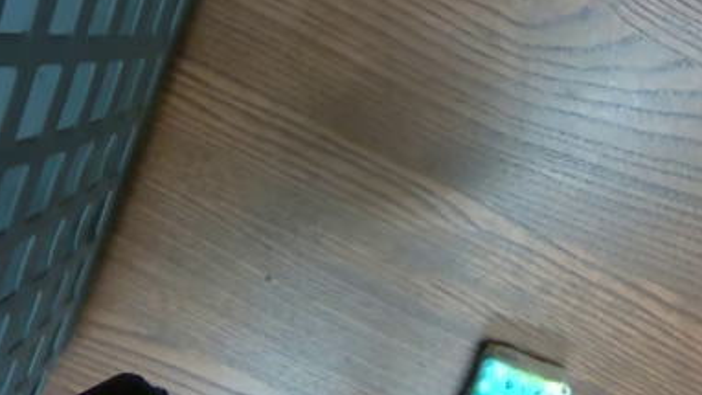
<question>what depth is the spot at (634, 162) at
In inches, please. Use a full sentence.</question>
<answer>The spot at (634, 162) sits 12.3 in from the camera.</answer>
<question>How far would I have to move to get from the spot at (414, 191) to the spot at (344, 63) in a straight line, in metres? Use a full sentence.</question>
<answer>The spot at (344, 63) lies at a distance from the spot at (414, 191) of about 0.080 m.</answer>
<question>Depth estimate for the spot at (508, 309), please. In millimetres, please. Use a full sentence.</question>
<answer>The estimated depth of the spot at (508, 309) from the camera is 344 mm.</answer>
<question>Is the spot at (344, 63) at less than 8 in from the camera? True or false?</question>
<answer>False.</answer>
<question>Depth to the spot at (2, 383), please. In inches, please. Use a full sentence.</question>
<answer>The estimated depth of the spot at (2, 383) from the camera is 11.5 in.</answer>
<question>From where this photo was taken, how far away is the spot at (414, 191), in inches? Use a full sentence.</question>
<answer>The range from the camera to the spot at (414, 191) is 13.3 in.</answer>
